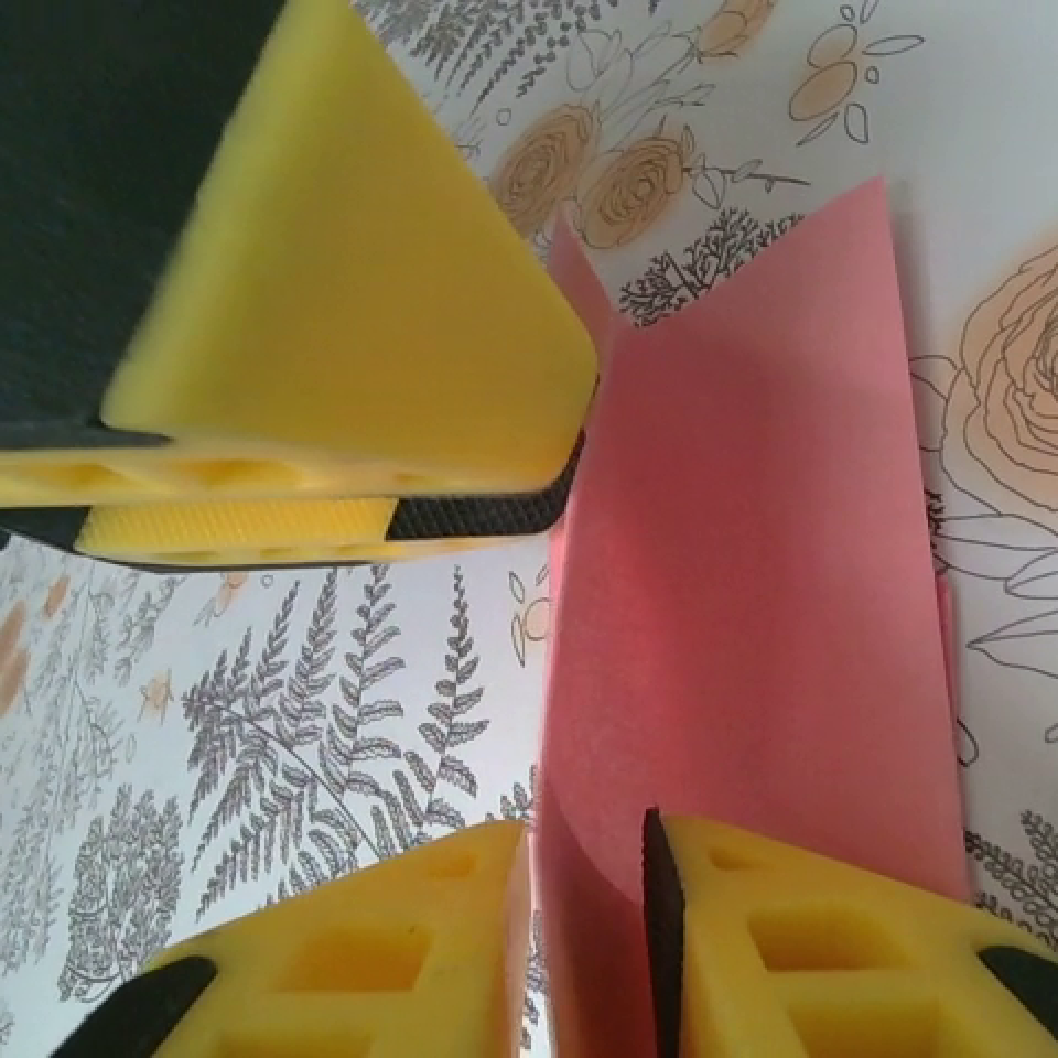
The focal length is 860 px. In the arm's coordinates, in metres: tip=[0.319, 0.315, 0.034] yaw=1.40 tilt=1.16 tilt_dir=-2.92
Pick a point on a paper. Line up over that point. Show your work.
Paper: pixel (746, 677)
Where the gripper would land: (704, 881)
Error right in the image ≈ 0.011 m
Error up in the image ≈ 0.022 m
Image right, in the arm's axes = (cos(yaw), sin(yaw)) = (cos(1.40), sin(1.40)) = (0.170, 0.985)
Image up, in the arm's axes = (-sin(yaw), cos(yaw)) = (-0.985, 0.170)
Move = error right × image right + error up × image up = 0.011 × (0.170, 0.985) + 0.022 × (-0.985, 0.170) = (-0.020, 0.015) m
New position = tip + move = (0.319, 0.315) + (-0.020, 0.015) = (0.299, 0.330) m
Length of the move = √((-0.020)² + 0.015²) = 0.025 m
Lined up already (within 0.02 m)? 0.025 ≥ 0.02, so no
